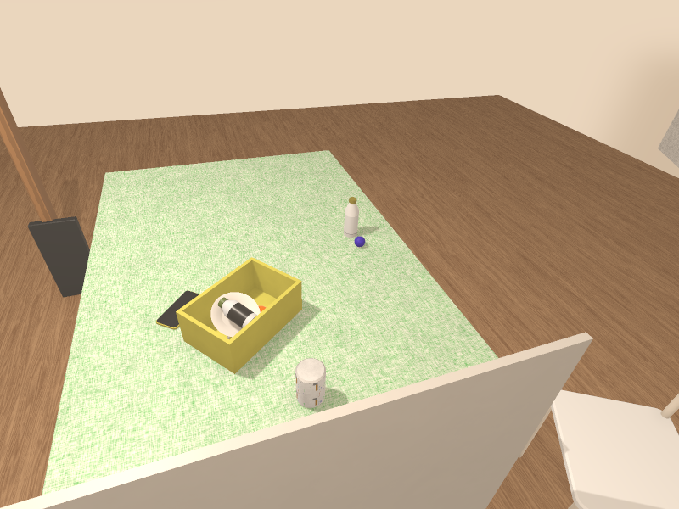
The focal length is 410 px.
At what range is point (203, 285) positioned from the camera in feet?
4.484

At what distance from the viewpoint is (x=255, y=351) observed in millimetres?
1142

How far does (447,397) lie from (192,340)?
2.336 ft

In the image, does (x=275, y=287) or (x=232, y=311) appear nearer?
(x=232, y=311)

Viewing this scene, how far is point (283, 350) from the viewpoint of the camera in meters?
1.164

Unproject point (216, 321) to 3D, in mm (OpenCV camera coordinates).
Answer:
(-342, 188, 1133)

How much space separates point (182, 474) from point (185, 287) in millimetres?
799

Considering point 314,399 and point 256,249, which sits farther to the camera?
point 256,249

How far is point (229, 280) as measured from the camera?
123.5 cm

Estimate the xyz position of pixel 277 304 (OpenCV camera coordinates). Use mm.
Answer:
(-176, 140, 1151)

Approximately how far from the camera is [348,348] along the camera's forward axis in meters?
1.182

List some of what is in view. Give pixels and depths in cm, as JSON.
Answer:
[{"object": "bottle", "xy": [351, 218], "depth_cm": 157.6}, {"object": "can", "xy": [311, 383], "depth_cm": 95.9}]

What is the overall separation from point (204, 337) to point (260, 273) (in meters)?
0.295

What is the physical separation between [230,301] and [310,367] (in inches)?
12.22

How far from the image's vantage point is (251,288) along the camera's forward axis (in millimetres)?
1350

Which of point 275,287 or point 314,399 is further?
point 275,287

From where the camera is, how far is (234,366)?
107.8cm

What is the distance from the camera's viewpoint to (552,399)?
3.307 ft
